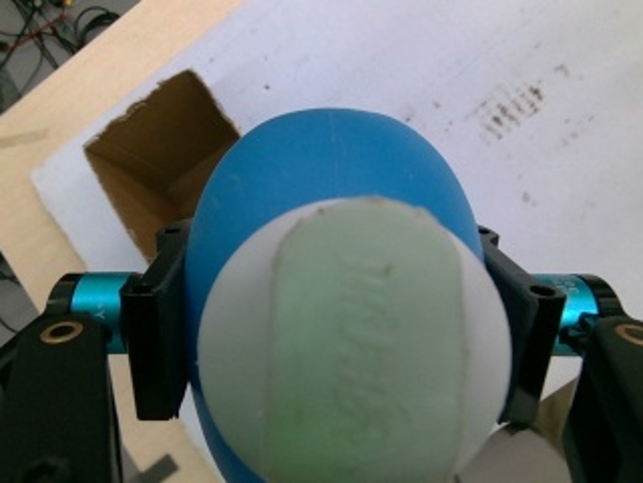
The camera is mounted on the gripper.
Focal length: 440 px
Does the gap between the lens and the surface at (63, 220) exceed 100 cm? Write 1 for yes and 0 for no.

0

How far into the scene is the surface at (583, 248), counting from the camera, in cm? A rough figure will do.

The depth is 43 cm.

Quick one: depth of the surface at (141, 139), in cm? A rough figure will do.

The camera is 34 cm from the surface at (141, 139).

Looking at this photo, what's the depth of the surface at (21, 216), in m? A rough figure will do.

Roughly 0.46 m.

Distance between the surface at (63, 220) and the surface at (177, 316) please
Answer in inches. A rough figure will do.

Straight line: 18 in.

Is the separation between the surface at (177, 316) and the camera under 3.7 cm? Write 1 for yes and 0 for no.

0

